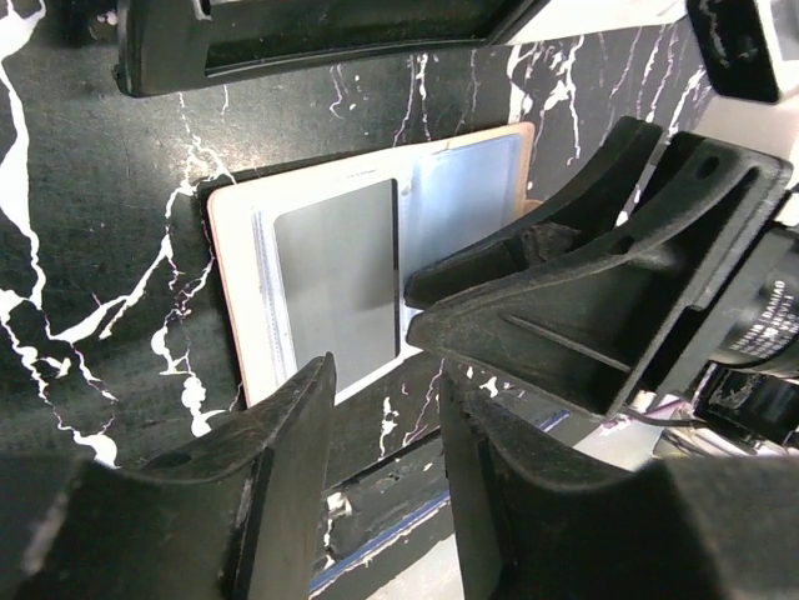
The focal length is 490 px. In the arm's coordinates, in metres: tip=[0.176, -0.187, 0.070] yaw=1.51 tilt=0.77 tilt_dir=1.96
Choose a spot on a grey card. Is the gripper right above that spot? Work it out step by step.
Grey card: at (337, 294)
Spot straight below the gripper: (305, 306)
Offset right in the image ≈ 0.014 m
Offset up in the image ≈ -0.001 m
Image right, in the arm's axes = (cos(yaw), sin(yaw)) = (cos(1.51), sin(1.51)) = (0.061, 0.998)
Image up, in the arm's axes = (-sin(yaw), cos(yaw)) = (-0.998, 0.061)
Move = offset right * image right + offset up * image up = 0.014 * (0.061, 0.998) + (-0.001) * (-0.998, 0.061) = (0.002, 0.014) m
Goal = tip + move = (0.176, -0.187) + (0.002, 0.014) = (0.178, -0.173) m
Distance to move = sqrt(0.002^2 + 0.014^2) = 0.014 m
Lined up (within 0.02 m)? 0.014 < 0.02, so yes
